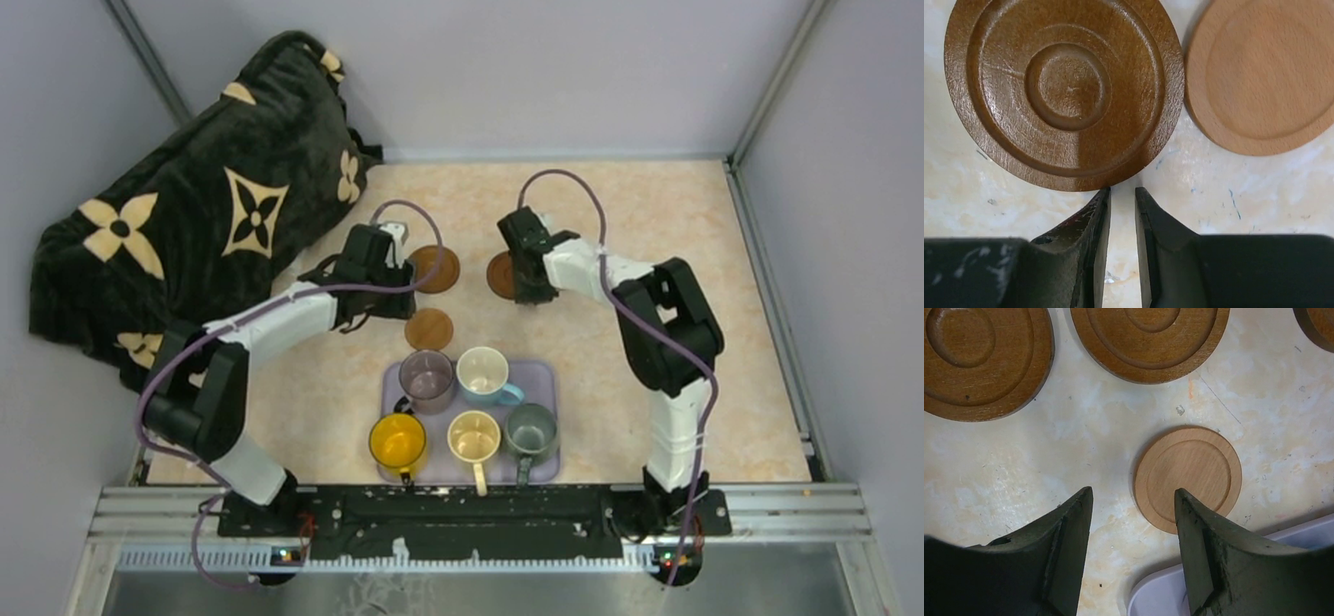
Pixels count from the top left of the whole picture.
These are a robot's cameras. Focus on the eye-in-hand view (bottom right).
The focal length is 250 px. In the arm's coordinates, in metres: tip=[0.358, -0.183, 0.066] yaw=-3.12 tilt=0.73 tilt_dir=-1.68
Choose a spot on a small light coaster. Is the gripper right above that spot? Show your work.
Small light coaster: at (1188, 478)
Where the gripper would land: (1127, 477)
Offset right in the image ~ 0.048 m
Offset up in the image ~ -0.001 m
Image right, in the arm's axes = (cos(yaw), sin(yaw)) = (cos(-3.12), sin(-3.12)) = (-1.000, -0.022)
Image up, in the arm's axes = (-sin(yaw), cos(yaw)) = (0.022, -1.000)
Move = offset right * image right + offset up * image up = 0.048 * (-1.000, -0.022) + (-0.001) * (0.022, -1.000) = (-0.048, 0.000) m
New position = tip + move = (0.358, -0.183) + (-0.048, 0.000) = (0.310, -0.183) m
Distance to move = sqrt((-0.048)**2 + 0.000**2) = 0.048 m
Lined up (within 0.02 m)? 0.048 >= 0.02, so no
